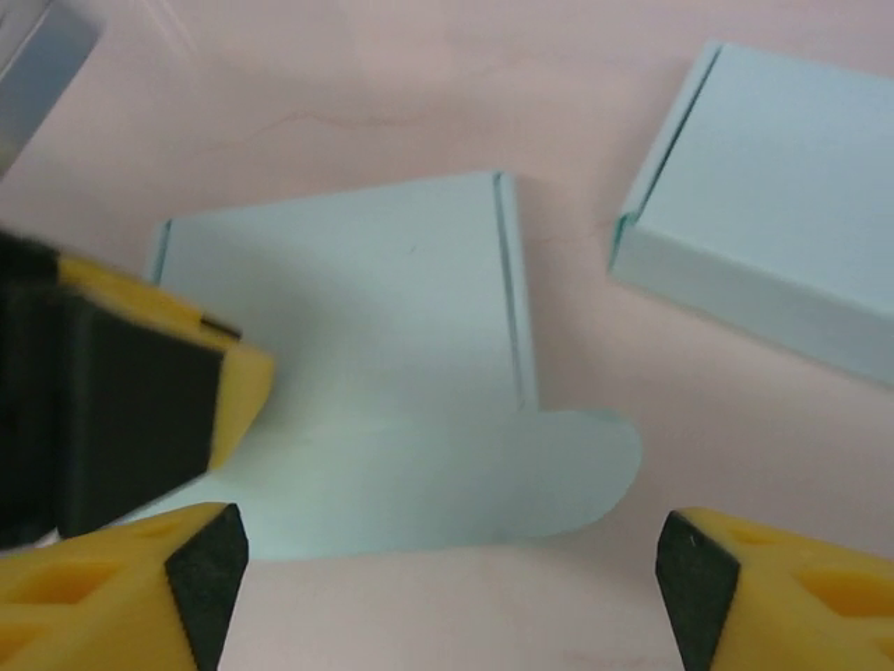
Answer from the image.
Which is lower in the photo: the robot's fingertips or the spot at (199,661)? the spot at (199,661)
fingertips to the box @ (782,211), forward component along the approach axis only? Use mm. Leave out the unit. 127
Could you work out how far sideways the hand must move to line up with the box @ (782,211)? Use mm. right 119
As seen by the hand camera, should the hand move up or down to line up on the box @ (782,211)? up
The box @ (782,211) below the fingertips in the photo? no
